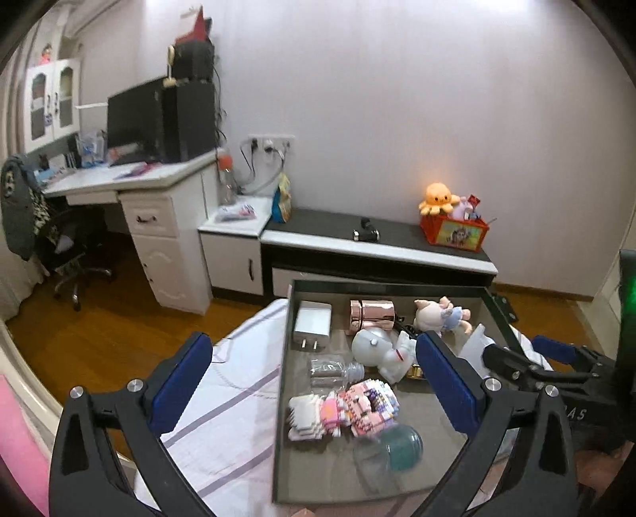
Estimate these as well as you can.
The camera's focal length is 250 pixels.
Can you tell how far the rose-gold can at (371, 316) is from the camera in m? Digits only.
Answer:
0.264
Say whether the red toy box at (454, 230) is located less than 2 metres from the camera that shot this. Write 1 for yes and 0 for no.
Answer:
1
From the white desk at (130, 182), how far is the striped white bedsheet at (238, 398) in m? Digits only.
Answer:
0.967
Compare the pig doll at (440, 316) with the striped white bedsheet at (238, 398): which one is closer to the camera?
Answer:
striped white bedsheet
Need the farther of the white charger at (311, 323) and the low black-topped cabinet at (379, 246) from the camera.
Answer:
low black-topped cabinet
Can you estimate how far the white charger at (311, 323) is from the pig doll at (440, 316) in m? Digits only.
Answer:
0.156
Find the depth of pixel (382, 420). In m, please. Digits only.
Answer:
0.180
What depth does the camera see the teal capsule at (398, 441) at in m? Digits only.
Answer:
0.134
